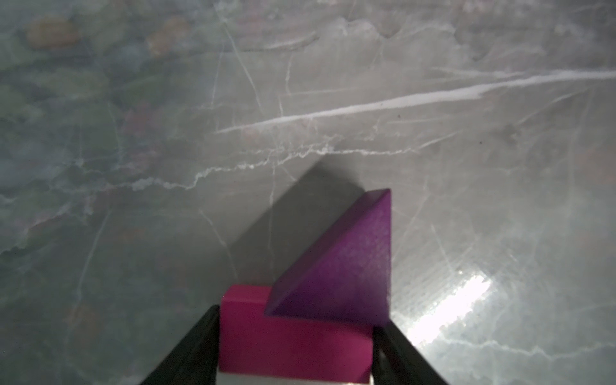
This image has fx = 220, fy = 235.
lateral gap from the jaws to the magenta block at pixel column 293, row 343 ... left by 0.3 cm
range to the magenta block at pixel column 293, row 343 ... 7.9 cm
